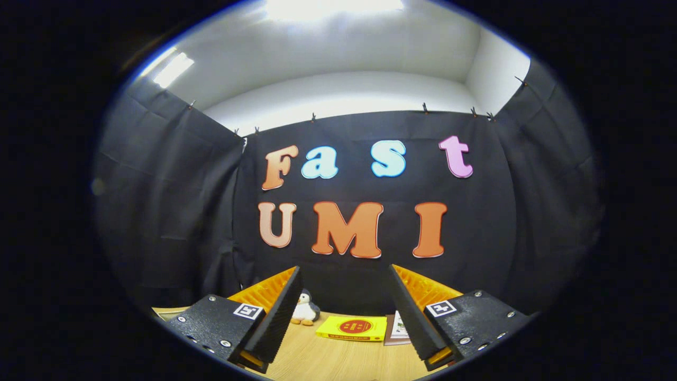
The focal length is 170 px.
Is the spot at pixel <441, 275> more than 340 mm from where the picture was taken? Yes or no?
Yes.
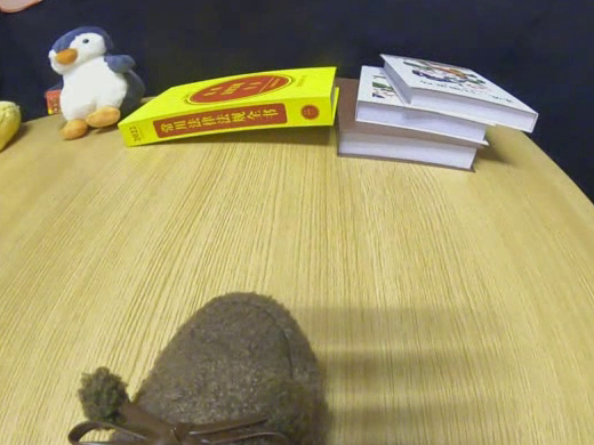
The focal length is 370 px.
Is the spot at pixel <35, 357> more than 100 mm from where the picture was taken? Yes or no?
Yes.
